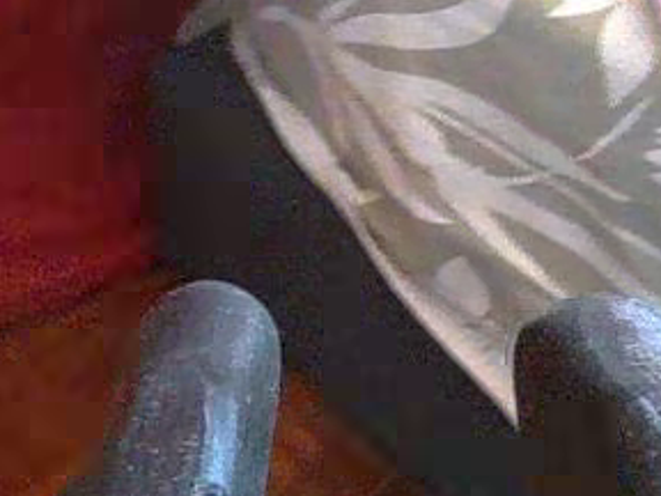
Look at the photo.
[INFO] the point at (405,492) depth: 649 millimeters
[INFO] the point at (95,295) depth value: 733 millimeters
[INFO] straight-line distance the point at (8,412) to the point at (384,8): 412 millimeters
[INFO] the point at (524,391) depth: 104 millimeters
[INFO] camera-to-point at (8,412) distance: 654 millimeters
[INFO] the point at (95,295) → the point at (242,21) length: 300 millimeters
